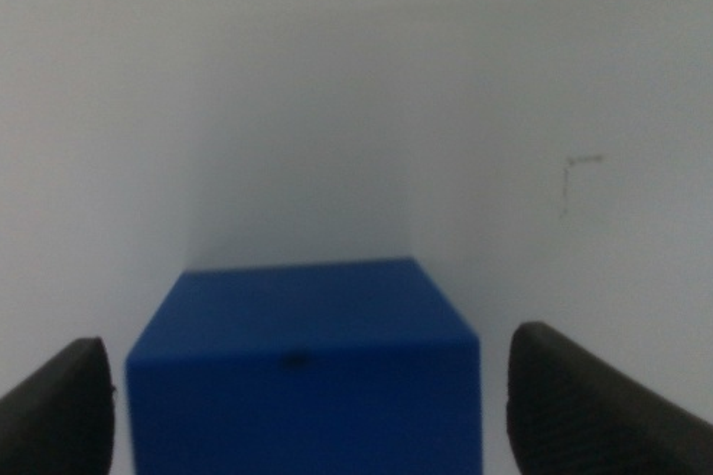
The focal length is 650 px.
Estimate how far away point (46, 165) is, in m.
0.149
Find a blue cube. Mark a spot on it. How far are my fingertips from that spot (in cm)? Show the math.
Where the fingertips would meet: at (315, 385), depth ≈ 11.9 cm
Blue cube: at (302, 374), depth ≈ 10.6 cm
Ahead = object depth - fingertip depth = 10.6 - 11.9 = -1.3 cm
Right of the fingertips ≈ -0.3 cm
Down from the fingertips ≈ -0.5 cm
Total distance = sqrt(ahead^2 + right^2 + down^2) = sqrt((-1.3)^2 + (-0.3)^2 + (-0.5)^2) = 1.4 cm
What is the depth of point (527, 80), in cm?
14.8
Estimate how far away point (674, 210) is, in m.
0.152
